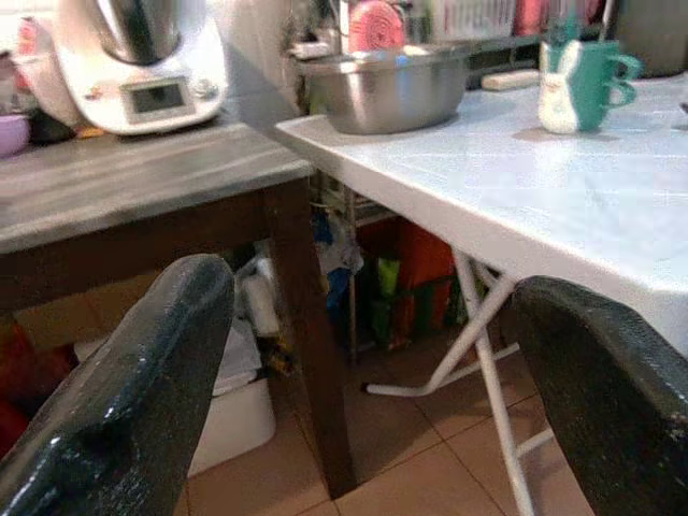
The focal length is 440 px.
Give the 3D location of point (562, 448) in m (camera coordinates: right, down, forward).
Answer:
(0.041, 0.037, 0.083)

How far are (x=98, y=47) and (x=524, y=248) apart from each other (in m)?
0.880

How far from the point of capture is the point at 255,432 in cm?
102.9

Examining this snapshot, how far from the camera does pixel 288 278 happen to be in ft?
2.112

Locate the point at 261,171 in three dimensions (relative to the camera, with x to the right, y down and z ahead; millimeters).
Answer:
(-109, -107, 552)

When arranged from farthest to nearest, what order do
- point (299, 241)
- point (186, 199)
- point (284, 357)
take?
point (284, 357) → point (299, 241) → point (186, 199)

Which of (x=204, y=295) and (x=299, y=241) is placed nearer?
(x=204, y=295)

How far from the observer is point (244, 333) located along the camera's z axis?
1.010m

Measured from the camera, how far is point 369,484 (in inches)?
36.70

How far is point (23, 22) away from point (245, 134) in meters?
0.559

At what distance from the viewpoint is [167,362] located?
0.212 feet

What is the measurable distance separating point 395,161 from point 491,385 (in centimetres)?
45.7

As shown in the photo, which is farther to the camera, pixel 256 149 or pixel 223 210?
pixel 256 149

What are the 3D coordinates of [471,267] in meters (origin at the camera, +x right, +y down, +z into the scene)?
(0.224, 0.020, 0.798)

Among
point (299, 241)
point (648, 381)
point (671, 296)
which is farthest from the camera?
point (299, 241)

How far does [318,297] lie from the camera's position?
682 mm

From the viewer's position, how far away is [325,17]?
0.928 m

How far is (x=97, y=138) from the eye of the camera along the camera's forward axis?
0.906 metres

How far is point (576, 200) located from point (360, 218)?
700mm

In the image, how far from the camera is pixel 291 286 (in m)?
0.652

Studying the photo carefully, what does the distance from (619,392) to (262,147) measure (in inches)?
25.30

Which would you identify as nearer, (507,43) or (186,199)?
(186,199)

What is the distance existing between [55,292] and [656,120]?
2.507ft
